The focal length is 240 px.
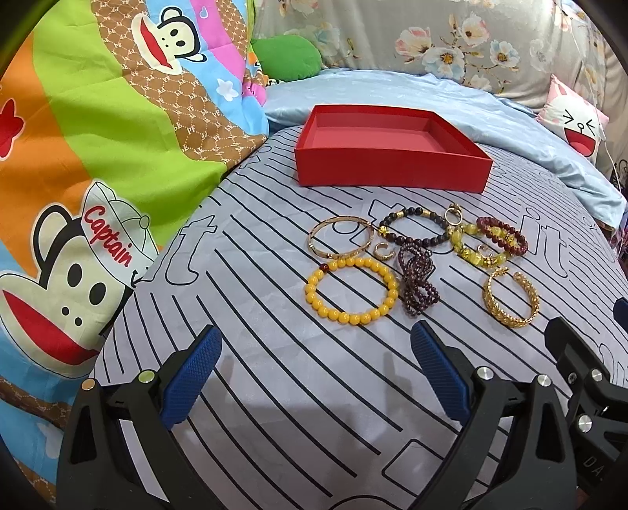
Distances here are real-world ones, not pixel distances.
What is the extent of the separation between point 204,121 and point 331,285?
341 mm

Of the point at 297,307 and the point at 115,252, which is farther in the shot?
the point at 115,252

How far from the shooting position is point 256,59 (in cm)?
67.0

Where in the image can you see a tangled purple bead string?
[417,283]

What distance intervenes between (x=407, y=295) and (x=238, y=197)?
0.21m

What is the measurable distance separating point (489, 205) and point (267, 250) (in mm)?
263

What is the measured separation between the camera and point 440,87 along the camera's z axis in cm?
75.0

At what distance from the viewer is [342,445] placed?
10.3cm

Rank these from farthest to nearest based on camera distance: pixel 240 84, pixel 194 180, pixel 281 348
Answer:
pixel 240 84
pixel 194 180
pixel 281 348

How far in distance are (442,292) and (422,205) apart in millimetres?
111

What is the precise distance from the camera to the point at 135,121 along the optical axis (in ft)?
0.68

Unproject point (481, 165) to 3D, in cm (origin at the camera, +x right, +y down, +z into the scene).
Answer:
(19.8, -10.6, 22.1)

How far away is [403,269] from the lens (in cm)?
17.6

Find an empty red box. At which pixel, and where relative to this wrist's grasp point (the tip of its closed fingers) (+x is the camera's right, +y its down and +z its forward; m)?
[389,173], offset (0.085, -0.127, 0.122)

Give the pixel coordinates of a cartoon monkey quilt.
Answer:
(79, 165)

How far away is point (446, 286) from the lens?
169 mm

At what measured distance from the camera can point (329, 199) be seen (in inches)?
10.09

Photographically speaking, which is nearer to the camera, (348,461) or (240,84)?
(348,461)

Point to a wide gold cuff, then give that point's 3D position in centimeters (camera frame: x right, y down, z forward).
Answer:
(510, 300), at (16.5, 3.9, 15.1)

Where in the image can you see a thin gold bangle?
[340,236]

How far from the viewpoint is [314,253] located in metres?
0.20

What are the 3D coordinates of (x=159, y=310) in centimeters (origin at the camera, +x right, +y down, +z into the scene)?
(-13.0, 4.6, 16.9)
